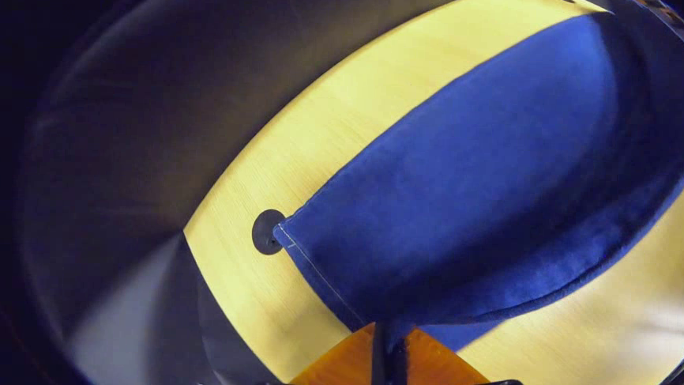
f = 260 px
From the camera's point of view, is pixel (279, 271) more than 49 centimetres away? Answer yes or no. no
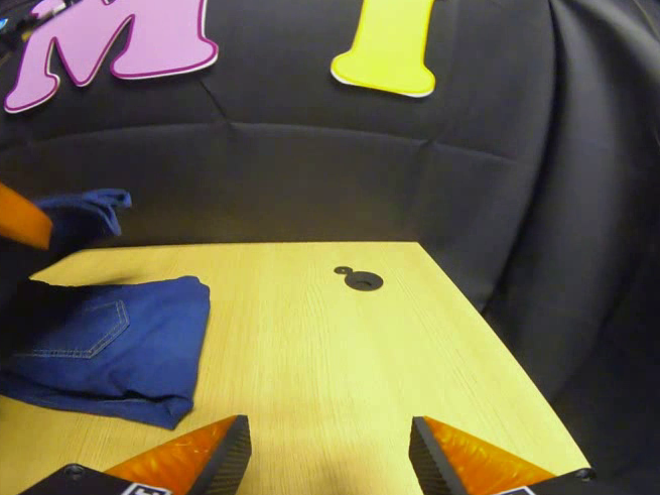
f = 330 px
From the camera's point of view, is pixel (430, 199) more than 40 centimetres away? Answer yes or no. yes
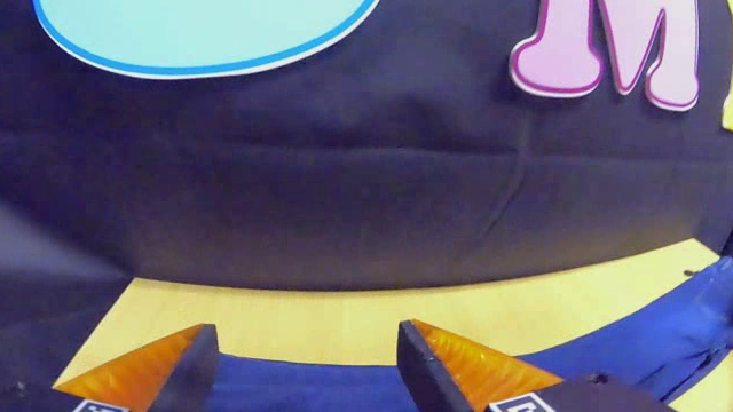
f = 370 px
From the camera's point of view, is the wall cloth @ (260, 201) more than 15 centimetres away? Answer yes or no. yes
